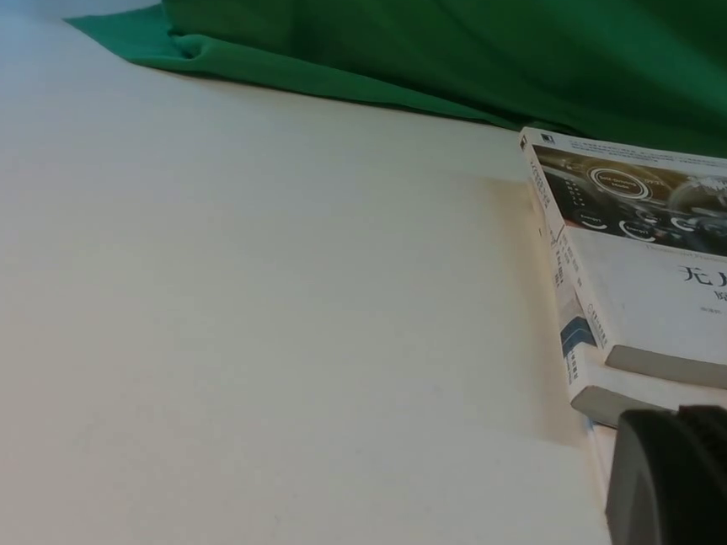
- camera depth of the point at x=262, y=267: 0.372 metres.
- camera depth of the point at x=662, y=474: 0.097 metres.
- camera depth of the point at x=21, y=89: 0.498 metres.
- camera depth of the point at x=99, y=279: 0.342 metres.
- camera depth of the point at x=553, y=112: 0.554 metres.
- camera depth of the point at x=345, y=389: 0.308 metres.
